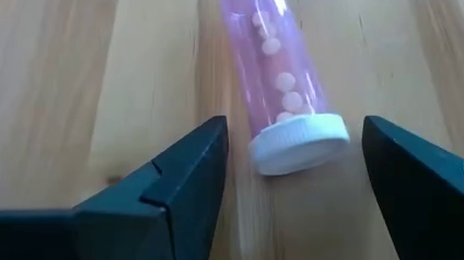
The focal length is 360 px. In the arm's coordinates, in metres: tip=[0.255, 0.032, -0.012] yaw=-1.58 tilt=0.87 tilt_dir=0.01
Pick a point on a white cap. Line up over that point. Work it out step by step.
White cap: at (299, 141)
Where the gripper would land: (305, 140)
Gap right in the picture ≈ -0.002 m
Gap up in the picture ≈ -0.006 m
Picture right, in the arm's axes = (cos(yaw), sin(yaw)) = (cos(-1.58), sin(-1.58)) = (-0.009, -1.000)
Picture up, in the arm's axes = (-sin(yaw), cos(yaw)) = (1.000, -0.009)
Move = gap right × picture right + gap up × picture up = -0.002 × (-0.009, -1.000) + (-0.006) × (1.000, -0.009) = (-0.006, 0.002) m
New position = tip + move = (0.255, 0.032) + (-0.006, 0.002) = (0.249, 0.034) m
Length of the move = √((-0.006)² + 0.002²) = 0.006 m
Already lined up (within 0.02 m)? 0.006 < 0.02, so yes
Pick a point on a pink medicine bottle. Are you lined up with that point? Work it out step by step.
Pink medicine bottle: at (271, 45)
Where the gripper would land: (305, 140)
Gap right in the picture ≈ -0.009 m
Gap up in the picture ≈ 0.029 m
Picture right, in the arm's axes = (cos(yaw), sin(yaw)) = (cos(-1.58), sin(-1.58)) = (-0.009, -1.000)
Picture up, in the arm's axes = (-sin(yaw), cos(yaw)) = (1.000, -0.009)
Move = gap right × picture right + gap up × picture up = -0.009 × (-0.009, -1.000) + 0.029 × (1.000, -0.009) = (0.029, 0.009) m
New position = tip + move = (0.255, 0.032) + (0.029, 0.009) = (0.284, 0.041) m
Length of the move = √(0.029² + 0.009²) = 0.030 m
Lined up (within 0.02 m)? 0.030 ≥ 0.02, so no
